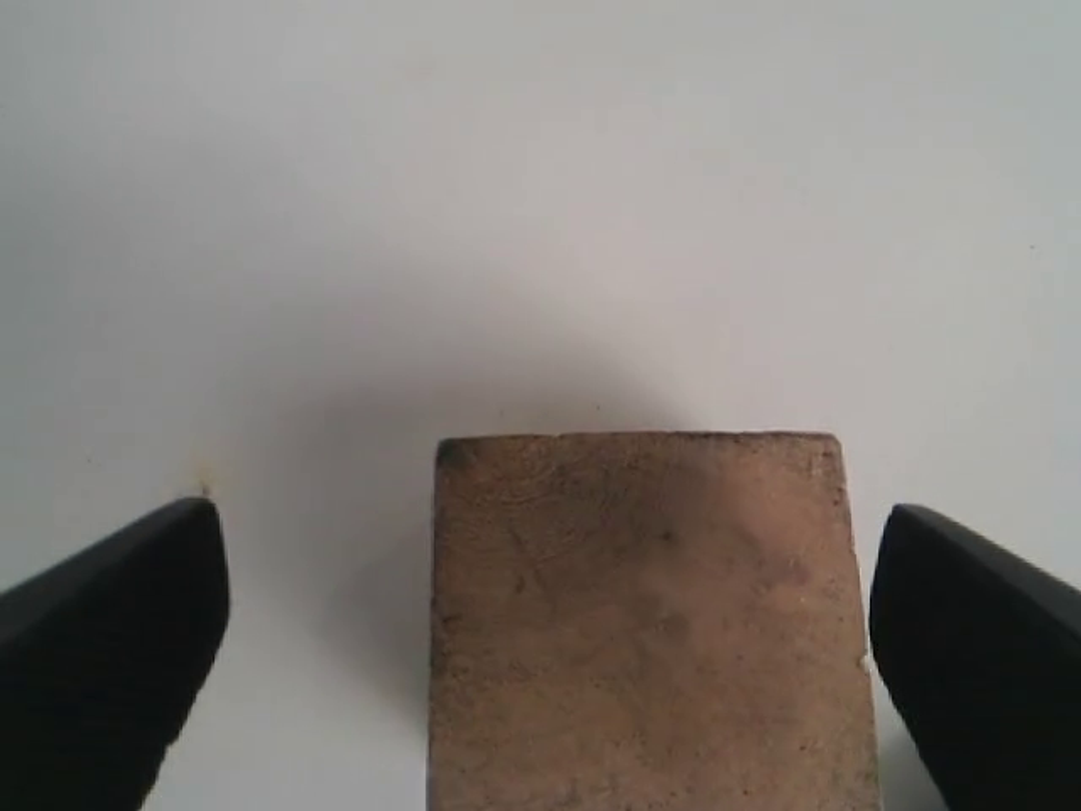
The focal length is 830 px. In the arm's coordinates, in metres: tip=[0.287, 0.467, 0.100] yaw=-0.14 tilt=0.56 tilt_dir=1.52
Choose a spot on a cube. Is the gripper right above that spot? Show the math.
Cube: at (651, 627)
Going straight down, the gripper lands at: (554, 593)
Error right in the image: about 0.017 m
Error up in the image: about -0.006 m
Image right, in the arm's axes = (cos(yaw), sin(yaw)) = (cos(-0.14), sin(-0.14)) = (0.990, -0.140)
Image up, in the arm's axes = (-sin(yaw), cos(yaw)) = (0.140, 0.990)
Move = error right * image right + error up * image up = 0.017 * (0.990, -0.140) + (-0.006) * (0.140, 0.990) = (0.016, -0.008) m
Target = tip + move = (0.287, 0.467) + (0.016, -0.008) = (0.303, 0.459) m
Length of the move = sqrt(0.016^2 + (-0.008)^2) = 0.018 m
Lined up (within 0.02 m)? 0.018 < 0.02, so yes
